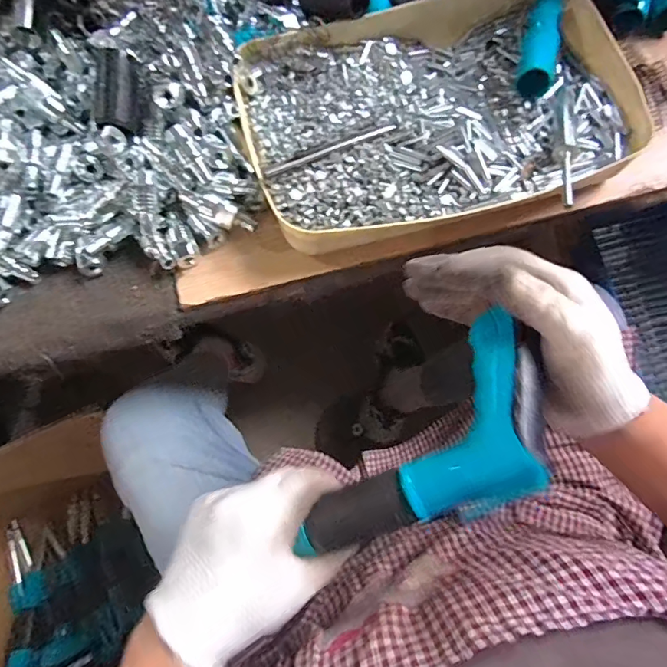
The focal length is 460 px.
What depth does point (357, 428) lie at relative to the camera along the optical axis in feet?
2.834

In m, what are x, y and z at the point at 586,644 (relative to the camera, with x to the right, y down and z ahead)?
(0.118, 0.146, 0.216)

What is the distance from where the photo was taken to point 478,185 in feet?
1.241

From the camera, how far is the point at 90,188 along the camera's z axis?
40.9 centimetres

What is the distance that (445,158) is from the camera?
38.0cm

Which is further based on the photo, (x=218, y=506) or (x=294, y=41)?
(x=294, y=41)

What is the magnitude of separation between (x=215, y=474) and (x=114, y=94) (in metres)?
0.378

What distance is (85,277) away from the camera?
16.43 inches

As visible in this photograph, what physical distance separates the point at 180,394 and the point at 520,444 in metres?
0.437

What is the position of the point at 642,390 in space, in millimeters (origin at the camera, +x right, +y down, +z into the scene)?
(181, 33, 269)

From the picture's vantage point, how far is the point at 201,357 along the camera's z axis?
2.847 feet

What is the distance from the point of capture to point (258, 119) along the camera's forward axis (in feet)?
1.361

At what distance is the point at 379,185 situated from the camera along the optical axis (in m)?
0.379

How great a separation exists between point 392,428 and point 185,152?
0.617 meters

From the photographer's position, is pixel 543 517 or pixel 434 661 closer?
pixel 434 661

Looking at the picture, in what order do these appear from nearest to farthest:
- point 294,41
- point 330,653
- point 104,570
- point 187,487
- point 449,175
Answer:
point 330,653, point 449,175, point 294,41, point 187,487, point 104,570

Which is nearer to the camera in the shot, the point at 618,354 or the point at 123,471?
the point at 618,354

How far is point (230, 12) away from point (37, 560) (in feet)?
3.128

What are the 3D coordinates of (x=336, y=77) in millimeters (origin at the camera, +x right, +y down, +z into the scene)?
(3, -245, 440)

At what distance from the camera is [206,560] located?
26.1 centimetres

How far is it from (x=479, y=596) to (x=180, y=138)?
39.5cm

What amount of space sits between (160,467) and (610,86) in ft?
1.847

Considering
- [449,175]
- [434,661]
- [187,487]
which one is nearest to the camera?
[434,661]
